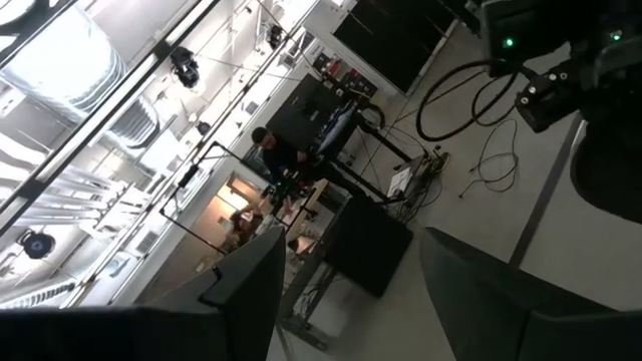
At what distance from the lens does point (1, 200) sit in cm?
195.2

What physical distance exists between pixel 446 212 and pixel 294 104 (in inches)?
65.03

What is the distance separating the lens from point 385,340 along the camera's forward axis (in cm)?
216.4

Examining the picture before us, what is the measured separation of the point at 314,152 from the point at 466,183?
4.571 feet

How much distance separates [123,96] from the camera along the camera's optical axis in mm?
2240

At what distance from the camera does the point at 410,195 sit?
3.125 metres

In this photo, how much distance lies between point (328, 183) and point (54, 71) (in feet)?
6.792

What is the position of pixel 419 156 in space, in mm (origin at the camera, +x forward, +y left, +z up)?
(3308, -976, 269)

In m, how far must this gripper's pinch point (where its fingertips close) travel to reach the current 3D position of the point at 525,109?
0.296

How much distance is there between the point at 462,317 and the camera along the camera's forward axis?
0.259 feet

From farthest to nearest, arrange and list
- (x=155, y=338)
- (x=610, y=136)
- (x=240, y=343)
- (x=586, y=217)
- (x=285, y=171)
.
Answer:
(x=285, y=171) > (x=586, y=217) > (x=610, y=136) > (x=240, y=343) > (x=155, y=338)

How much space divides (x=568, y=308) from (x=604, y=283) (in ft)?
5.360

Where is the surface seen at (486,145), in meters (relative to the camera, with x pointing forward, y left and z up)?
(2.614, -1.310, 0.303)

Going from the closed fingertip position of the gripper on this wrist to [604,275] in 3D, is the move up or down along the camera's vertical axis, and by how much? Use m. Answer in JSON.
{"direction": "down", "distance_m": 0.344}

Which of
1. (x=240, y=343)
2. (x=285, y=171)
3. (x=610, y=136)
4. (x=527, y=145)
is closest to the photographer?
(x=240, y=343)

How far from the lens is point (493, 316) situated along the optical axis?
0.067 meters

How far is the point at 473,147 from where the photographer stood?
274.5cm

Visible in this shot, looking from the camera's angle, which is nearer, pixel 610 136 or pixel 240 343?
pixel 240 343

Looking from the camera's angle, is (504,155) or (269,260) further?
(504,155)

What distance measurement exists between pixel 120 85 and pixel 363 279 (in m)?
2.241

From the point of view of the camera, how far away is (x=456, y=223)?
7.567 ft

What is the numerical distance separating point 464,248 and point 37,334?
0.086 metres

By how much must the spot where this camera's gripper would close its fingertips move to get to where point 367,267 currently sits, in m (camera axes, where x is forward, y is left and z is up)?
(2.436, -0.333, -0.638)

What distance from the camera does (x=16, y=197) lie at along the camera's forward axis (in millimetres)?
1960

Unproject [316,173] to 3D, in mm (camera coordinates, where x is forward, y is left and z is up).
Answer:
(3207, 73, 92)

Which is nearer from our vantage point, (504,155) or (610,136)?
(610,136)

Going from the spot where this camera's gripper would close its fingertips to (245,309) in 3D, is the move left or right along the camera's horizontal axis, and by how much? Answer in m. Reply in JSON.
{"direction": "left", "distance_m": 0.027}
